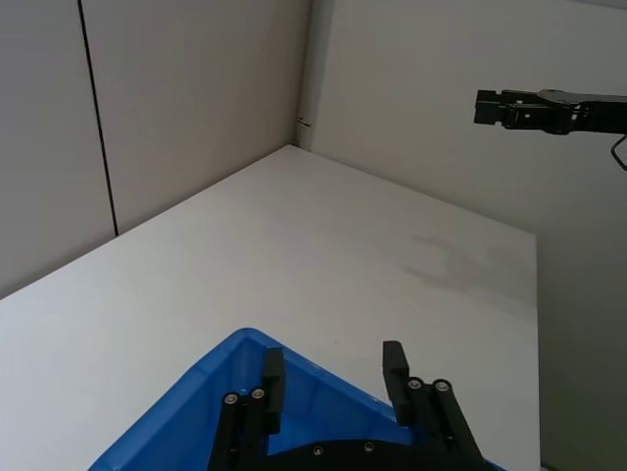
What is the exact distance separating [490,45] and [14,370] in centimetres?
70.4

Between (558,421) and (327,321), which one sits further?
(558,421)

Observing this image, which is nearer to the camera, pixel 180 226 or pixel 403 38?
pixel 180 226

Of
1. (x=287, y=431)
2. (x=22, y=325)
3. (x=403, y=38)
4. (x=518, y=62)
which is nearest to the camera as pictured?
(x=287, y=431)

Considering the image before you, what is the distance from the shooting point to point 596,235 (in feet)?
2.073

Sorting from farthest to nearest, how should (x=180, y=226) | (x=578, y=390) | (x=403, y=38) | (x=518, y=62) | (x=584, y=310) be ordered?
(x=578, y=390), (x=584, y=310), (x=403, y=38), (x=518, y=62), (x=180, y=226)

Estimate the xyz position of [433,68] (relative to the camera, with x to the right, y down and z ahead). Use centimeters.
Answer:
(19.5, -26.6, 63.3)

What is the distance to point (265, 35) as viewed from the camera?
605mm

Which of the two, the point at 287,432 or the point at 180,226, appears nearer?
the point at 287,432

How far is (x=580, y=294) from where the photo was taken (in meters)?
0.681

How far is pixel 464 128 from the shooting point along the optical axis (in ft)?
2.137

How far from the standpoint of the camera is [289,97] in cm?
74.7

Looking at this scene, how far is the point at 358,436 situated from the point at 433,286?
0.263 m

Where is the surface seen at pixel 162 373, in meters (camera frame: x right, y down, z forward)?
(-0.135, 0.126, 0.338)

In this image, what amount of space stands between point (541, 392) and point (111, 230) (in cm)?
87.1

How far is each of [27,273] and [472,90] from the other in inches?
25.81

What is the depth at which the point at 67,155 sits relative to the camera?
15.29 inches

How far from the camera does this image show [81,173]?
1.348 ft

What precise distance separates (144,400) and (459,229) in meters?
0.518

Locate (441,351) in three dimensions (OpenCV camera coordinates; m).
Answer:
(0.135, 0.130, 0.412)

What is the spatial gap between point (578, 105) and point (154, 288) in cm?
43.7

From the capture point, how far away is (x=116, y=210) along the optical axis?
0.473 m

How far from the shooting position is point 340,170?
2.469 feet
